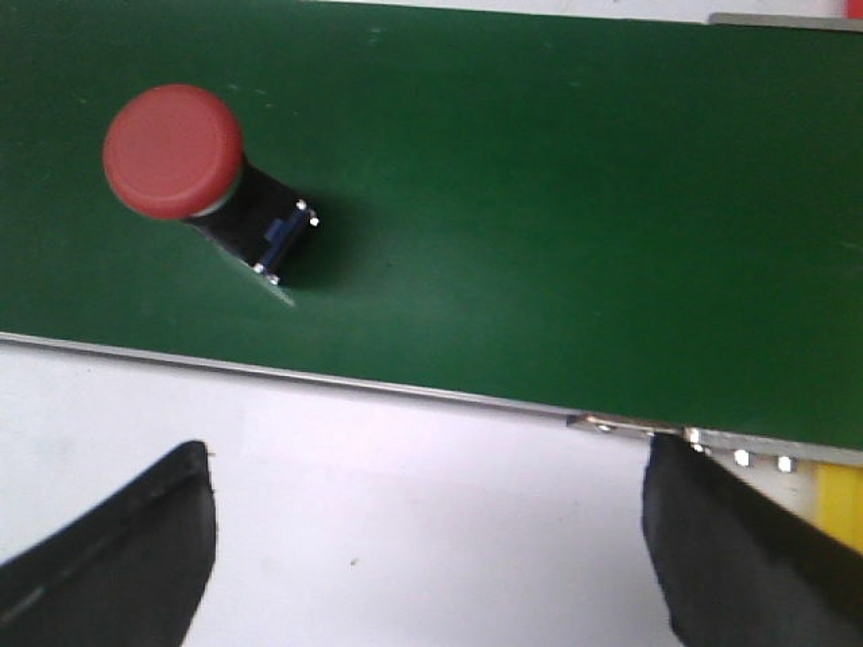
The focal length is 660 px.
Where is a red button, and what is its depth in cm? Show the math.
Pixel: (171, 154)
Edges: (103, 151), (242, 151)
Size in the image = 242 - 103 = 139 px
Actual size: about 3.6 cm
Depth = focal length * actual size / size in the image = 660 * 3.6 / 139 = 17.1 cm
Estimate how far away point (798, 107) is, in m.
0.241
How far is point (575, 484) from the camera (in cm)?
28.8
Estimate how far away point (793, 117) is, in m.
0.241
